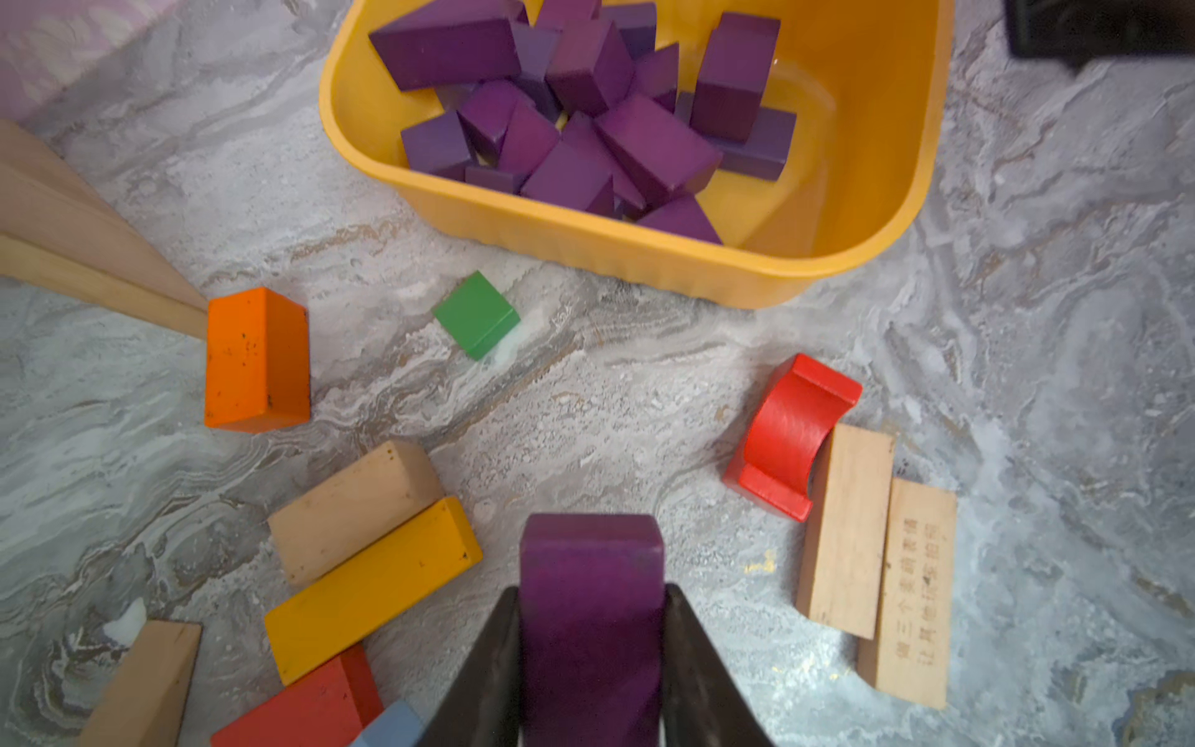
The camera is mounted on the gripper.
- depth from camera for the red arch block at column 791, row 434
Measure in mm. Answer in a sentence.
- The z-distance from the camera to the red arch block at column 791, row 434 is 176 mm.
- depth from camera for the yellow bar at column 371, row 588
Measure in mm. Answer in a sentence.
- The z-distance from the camera to the yellow bar at column 371, row 588 is 179 mm.
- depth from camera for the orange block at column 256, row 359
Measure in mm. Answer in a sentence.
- The z-distance from the camera to the orange block at column 256, row 359 is 192 mm.
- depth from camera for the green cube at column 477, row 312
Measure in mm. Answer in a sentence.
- The z-distance from the camera to the green cube at column 477, row 312 is 204 mm.
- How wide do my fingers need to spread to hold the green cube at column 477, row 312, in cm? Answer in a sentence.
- For the green cube at column 477, row 312, the width is 3.0 cm.
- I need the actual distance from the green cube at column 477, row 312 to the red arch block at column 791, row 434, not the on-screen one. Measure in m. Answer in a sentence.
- Going straight from the green cube at column 477, row 312 to the red arch block at column 791, row 434 covers 0.151 m.
